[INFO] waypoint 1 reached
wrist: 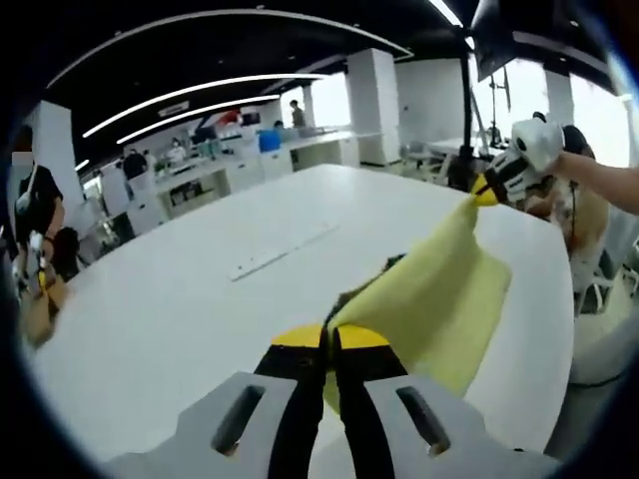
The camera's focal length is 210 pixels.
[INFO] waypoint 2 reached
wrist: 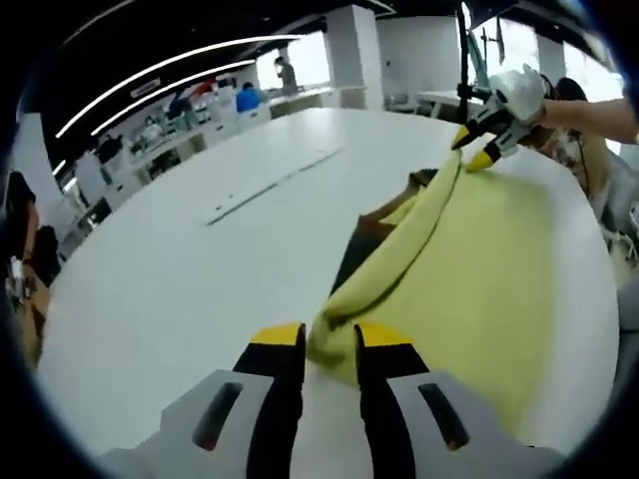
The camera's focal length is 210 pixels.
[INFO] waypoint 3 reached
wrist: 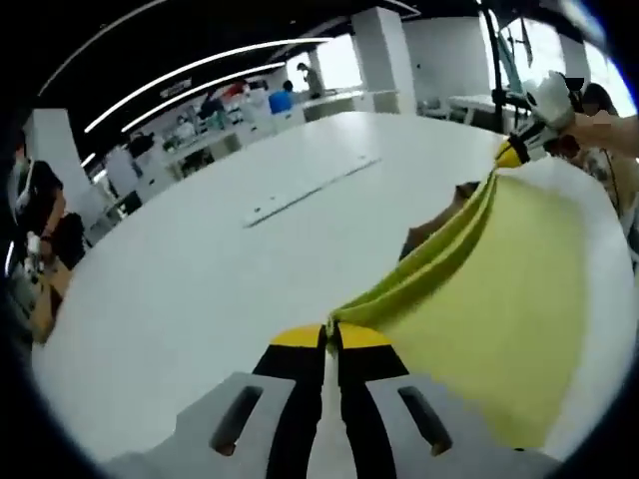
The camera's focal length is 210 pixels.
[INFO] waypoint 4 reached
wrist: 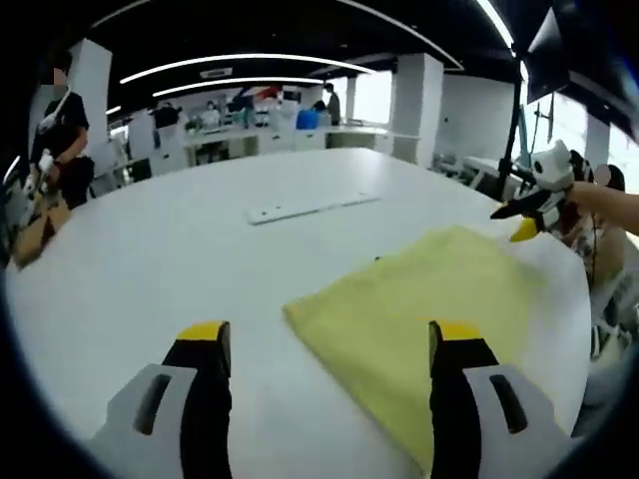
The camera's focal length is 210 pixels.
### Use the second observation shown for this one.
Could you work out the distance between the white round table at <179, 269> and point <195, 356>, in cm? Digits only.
12.2

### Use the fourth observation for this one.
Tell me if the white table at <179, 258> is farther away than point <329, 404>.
Yes.

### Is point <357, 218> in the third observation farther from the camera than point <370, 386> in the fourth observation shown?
Yes.

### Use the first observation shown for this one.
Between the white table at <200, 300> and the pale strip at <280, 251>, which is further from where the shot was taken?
pale strip

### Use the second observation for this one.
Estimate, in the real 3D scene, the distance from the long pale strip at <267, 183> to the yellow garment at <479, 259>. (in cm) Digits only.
31.3

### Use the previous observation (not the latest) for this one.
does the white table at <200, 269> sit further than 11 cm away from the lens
Yes.

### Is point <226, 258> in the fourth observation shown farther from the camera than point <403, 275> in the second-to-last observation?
Yes.

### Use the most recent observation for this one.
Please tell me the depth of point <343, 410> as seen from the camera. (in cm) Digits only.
11.8

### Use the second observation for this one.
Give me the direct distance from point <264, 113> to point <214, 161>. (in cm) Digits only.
189.6

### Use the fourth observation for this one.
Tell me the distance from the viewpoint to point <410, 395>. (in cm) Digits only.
12.4

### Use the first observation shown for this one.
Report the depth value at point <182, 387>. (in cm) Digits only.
17.6

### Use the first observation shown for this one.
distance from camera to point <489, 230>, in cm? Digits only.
41.7

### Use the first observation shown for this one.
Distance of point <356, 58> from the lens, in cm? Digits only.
329.9

